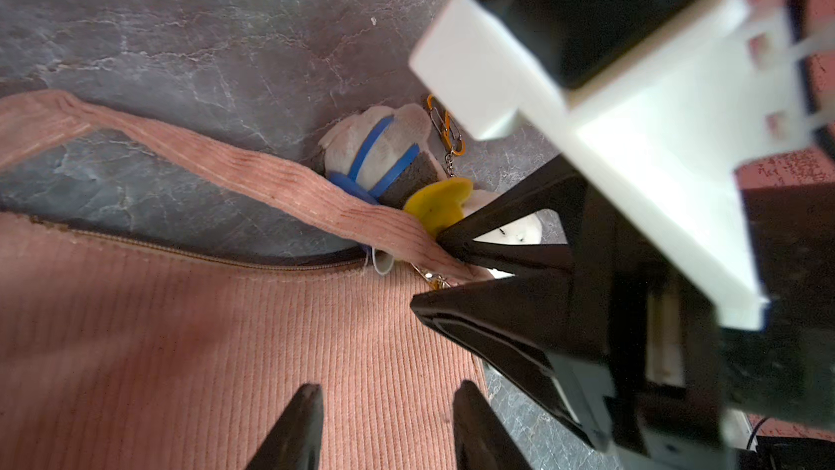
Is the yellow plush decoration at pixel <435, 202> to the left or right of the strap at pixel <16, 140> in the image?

right

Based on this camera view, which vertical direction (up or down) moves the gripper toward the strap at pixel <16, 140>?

up

